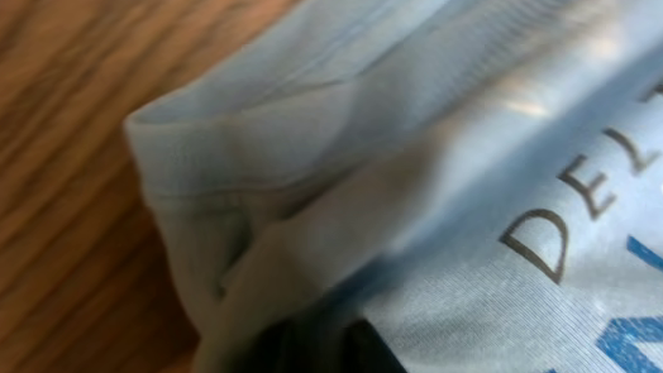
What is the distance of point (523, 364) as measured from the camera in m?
0.111

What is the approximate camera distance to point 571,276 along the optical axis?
11.0cm

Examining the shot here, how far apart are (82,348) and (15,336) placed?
0.054ft

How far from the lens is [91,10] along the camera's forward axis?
9.2 centimetres

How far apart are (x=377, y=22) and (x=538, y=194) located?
0.193 ft

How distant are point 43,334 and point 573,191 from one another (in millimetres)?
139

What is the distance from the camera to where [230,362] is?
0.096m

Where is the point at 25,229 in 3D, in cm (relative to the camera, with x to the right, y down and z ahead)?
(-7.4, 1.0, 9.7)

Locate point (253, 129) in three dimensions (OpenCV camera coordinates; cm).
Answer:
(-1.8, -1.3, 9.6)

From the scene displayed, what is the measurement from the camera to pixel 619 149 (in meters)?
0.105

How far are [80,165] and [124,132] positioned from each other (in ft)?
0.044

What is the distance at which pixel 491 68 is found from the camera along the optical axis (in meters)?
0.099

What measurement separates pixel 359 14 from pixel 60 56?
0.070 m

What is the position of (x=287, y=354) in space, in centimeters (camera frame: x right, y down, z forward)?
(-0.7, 2.9, 7.0)

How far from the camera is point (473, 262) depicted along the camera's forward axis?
0.347ft

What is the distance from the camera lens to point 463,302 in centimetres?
10.6

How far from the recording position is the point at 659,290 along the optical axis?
114mm

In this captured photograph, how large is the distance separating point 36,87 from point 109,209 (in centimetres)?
3.2
